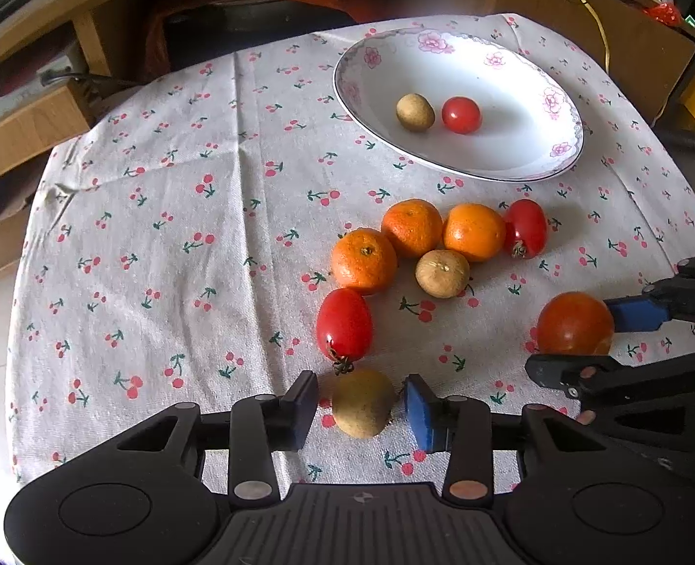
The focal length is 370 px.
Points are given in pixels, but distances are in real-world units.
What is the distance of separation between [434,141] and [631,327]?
166mm

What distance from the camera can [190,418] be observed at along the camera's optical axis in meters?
0.084

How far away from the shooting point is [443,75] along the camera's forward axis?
262mm

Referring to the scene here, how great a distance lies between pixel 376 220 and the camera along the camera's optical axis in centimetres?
20.6

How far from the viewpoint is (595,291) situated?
7.38 inches

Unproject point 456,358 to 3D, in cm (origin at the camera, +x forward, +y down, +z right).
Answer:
(17.1, 3.7, 5.4)

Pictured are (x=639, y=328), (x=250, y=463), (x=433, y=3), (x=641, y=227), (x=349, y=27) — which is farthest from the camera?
(x=433, y=3)

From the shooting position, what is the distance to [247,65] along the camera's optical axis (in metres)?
0.277

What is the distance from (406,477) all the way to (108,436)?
0.151m

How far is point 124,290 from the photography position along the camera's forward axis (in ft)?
0.598

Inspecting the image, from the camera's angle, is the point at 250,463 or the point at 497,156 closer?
the point at 250,463

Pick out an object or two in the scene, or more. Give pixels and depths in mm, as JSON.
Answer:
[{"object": "cherry-print cloth", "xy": [169, 242], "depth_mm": 197}, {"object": "red tomato", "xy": [460, 114], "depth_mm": 215}, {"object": "tan longan", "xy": [415, 111], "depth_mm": 211}, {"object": "white flowered plate", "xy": [525, 164], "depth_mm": 213}]

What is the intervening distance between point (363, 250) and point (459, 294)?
5.8 centimetres

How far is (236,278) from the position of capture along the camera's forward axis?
18.8 cm

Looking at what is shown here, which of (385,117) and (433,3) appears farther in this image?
(433,3)

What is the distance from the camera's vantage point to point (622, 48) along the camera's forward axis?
31.9 centimetres

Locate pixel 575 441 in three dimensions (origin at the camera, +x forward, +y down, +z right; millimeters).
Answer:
(72, 39, 56)

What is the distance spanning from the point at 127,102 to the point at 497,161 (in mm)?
311
